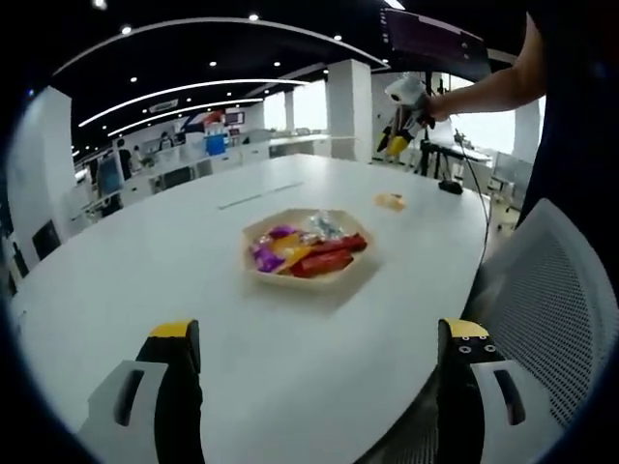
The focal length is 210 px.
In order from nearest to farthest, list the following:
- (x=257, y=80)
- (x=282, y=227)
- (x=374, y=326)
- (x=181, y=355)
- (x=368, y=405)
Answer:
(x=181, y=355) → (x=368, y=405) → (x=374, y=326) → (x=282, y=227) → (x=257, y=80)

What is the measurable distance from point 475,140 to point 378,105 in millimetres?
2531

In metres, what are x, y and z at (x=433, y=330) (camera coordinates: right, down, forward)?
(0.130, 0.106, 0.184)

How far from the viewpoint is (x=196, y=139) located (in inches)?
78.43

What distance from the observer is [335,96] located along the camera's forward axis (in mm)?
3955

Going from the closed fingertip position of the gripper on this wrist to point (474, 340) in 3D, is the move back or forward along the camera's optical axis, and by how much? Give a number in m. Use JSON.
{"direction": "back", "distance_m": 0.058}

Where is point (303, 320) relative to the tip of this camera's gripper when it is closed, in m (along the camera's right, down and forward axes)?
(-0.013, 0.045, 0.091)

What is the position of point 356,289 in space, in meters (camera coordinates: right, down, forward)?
(0.050, 0.070, 0.253)

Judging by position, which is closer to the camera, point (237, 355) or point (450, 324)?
point (450, 324)

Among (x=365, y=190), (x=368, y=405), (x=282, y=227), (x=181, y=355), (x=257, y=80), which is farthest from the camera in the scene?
(x=257, y=80)

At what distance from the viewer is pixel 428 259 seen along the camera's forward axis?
29.6cm

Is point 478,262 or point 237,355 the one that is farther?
point 478,262

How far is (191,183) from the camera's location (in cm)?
89.0

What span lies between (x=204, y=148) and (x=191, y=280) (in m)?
2.483

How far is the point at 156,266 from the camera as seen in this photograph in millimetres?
299

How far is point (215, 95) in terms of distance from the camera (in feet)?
16.105

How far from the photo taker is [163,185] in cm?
219.3

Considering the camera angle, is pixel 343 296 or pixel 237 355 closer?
pixel 237 355

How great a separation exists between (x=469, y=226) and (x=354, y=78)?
4596mm

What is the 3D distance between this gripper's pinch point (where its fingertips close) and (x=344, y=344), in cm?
9.0

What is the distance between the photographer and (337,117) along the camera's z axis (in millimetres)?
4182

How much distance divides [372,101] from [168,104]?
578.4 cm

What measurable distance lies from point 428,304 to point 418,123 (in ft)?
1.173

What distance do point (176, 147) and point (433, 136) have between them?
2.423 meters

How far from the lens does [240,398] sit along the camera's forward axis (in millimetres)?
130

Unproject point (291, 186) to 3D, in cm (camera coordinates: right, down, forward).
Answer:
(-8.5, -16.3, 66.9)

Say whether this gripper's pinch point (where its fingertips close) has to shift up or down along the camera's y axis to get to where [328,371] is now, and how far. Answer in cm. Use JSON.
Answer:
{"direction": "down", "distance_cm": 7.6}
